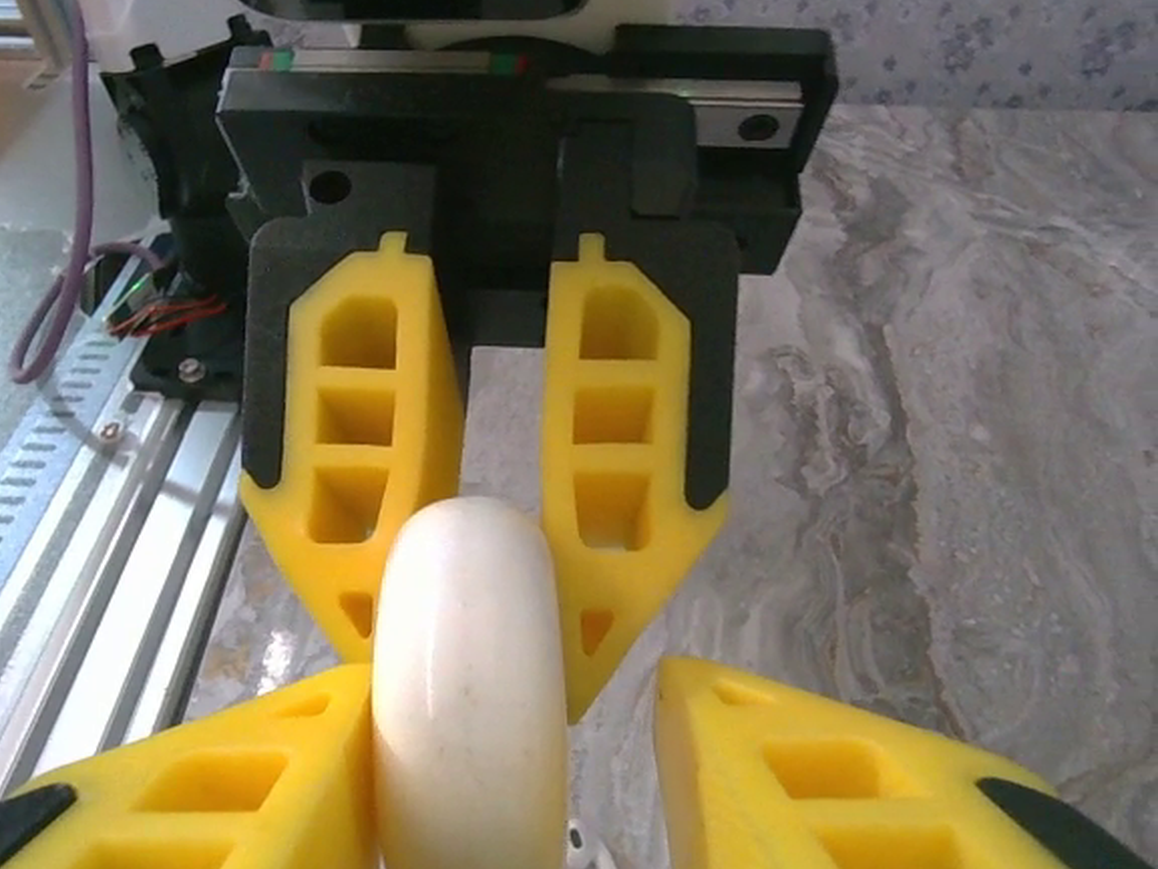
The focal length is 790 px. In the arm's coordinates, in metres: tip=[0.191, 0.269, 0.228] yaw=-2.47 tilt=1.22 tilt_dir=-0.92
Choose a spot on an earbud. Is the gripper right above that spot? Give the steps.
Earbud: at (588, 853)
Spot straight below the gripper: (526, 699)
Gap right in the picture ≈ 0.034 m
Gap up in the picture ≈ 0.034 m, ignoring height (the point only appears below the landing spot because of the viewpoint)
Picture right, in the arm's axes = (cos(yaw), sin(yaw)) = (cos(-2.47), sin(-2.47)) = (-0.783, -0.622)
Picture up, in the arm's axes = (-sin(yaw), cos(yaw)) = (0.622, -0.783)
Move = gap right × picture right + gap up × picture up = 0.034 × (-0.783, -0.622) + 0.034 × (0.622, -0.783) = (-0.005, -0.048) m
New position = tip + move = (0.191, 0.269) + (-0.005, -0.048) = (0.186, 0.221) m
Length of the move = √((-0.005)² + (-0.048)²) = 0.048 m
Lined up (within 0.02 m)? 0.048 ≥ 0.02, so no
